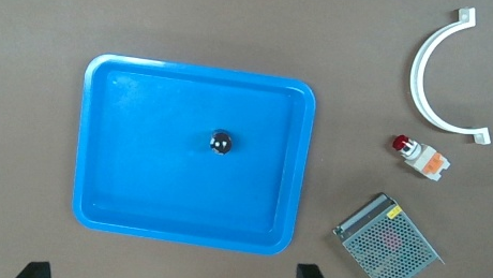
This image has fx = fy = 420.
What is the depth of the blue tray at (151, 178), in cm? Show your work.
True span ≈ 33.0 cm
Edge pixels: (79, 138), (303, 170)
Span in the image = √((303 - 79)² + (170 - 138)²) = 226 px
Distance from the camera = focal length · true span / span in the image = 420 · 33.0 / 226 = 61.3 cm
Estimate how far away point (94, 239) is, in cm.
65.5
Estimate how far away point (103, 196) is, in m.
0.645
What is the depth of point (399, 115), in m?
0.620
